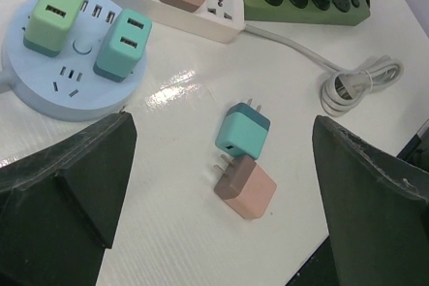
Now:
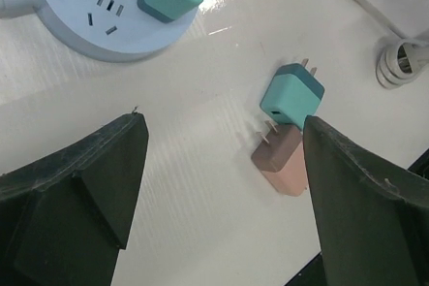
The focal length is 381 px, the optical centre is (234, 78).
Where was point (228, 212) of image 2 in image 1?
[199, 242]
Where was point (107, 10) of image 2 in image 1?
[69, 78]
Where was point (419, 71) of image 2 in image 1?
[359, 96]
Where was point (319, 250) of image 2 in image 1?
[294, 271]
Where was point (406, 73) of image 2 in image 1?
[347, 99]
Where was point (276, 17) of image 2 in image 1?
[219, 69]
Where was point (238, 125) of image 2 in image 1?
[198, 163]
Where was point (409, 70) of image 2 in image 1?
[348, 97]
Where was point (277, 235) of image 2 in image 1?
[250, 259]
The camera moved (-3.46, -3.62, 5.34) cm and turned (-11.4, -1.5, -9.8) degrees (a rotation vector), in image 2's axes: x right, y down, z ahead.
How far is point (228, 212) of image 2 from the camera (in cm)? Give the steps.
Same point in image 1: (199, 242)
Lens distortion: small
Without the rotation = (199, 242) rotated by (11.4, 1.5, 9.8) degrees = (191, 151)
Shift in y = 151 − 212 = -61 px
Pixels from centre = 151 − 78 = 73 px
Depth = (focal length × move down − pixels from centre × move ahead) / shift = (381 × (-3.62) − 73 × 5.34) / (-61) = (-1379.22 − 389.82) / (-61) = -1769.04 / (-61) = 29.0 cm
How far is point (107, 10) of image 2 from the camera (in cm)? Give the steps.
Same point in image 1: (69, 78)
Lens distortion: small
Without the rotation = (69, 78) rotated by (11.4, 1.5, 9.8) degrees = (85, -26)
Shift in y = -26 − 10 = -36 px
Pixels from centre = -26 − 78 = -104 px
Depth = (focal length × move down − pixels from centre × move ahead) / shift = (381 × (-3.62) − (-104) × 5.34) / (-36) = (-1379.22 − (-555.36)) / (-36) = -823.86 / (-36) = 22.9 cm
